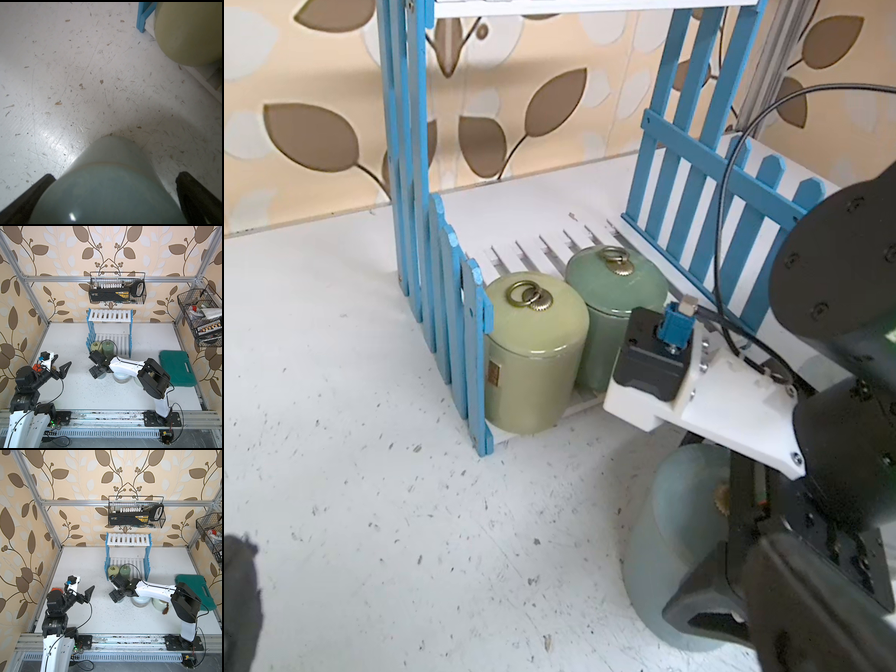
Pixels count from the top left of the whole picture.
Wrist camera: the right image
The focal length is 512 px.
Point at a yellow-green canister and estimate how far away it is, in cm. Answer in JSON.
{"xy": [534, 362], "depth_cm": 33.6}
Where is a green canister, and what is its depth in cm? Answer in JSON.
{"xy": [613, 299], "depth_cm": 37.5}
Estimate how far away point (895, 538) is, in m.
0.300
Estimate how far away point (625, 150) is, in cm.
84.8
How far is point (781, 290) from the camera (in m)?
0.191
